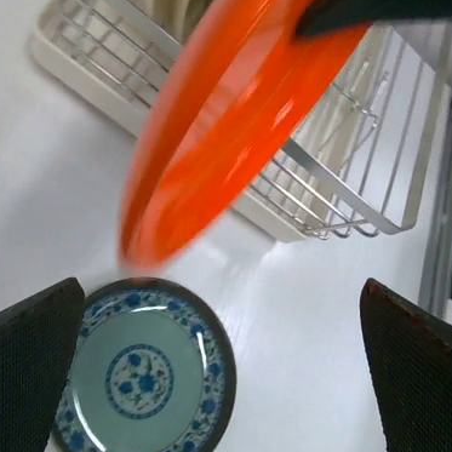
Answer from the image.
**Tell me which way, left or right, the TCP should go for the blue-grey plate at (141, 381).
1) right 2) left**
2

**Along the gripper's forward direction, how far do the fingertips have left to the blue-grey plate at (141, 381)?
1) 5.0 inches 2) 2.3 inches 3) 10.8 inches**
2

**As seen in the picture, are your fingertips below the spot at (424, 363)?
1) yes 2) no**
2

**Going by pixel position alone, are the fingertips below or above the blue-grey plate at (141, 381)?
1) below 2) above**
2

